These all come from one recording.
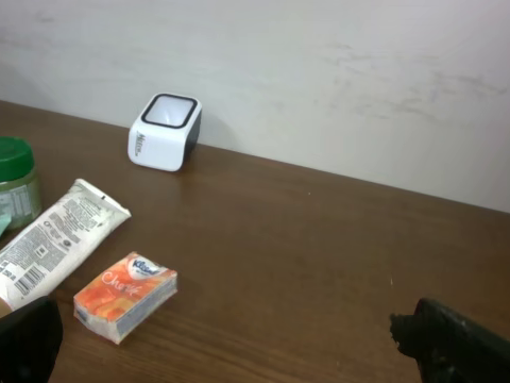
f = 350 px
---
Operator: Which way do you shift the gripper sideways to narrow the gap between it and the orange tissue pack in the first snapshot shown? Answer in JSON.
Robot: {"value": "left"}
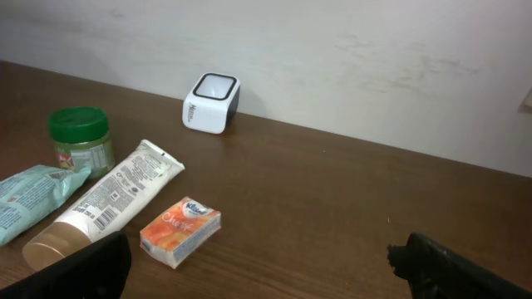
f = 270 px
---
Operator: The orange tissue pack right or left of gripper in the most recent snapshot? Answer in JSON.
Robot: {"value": "left"}
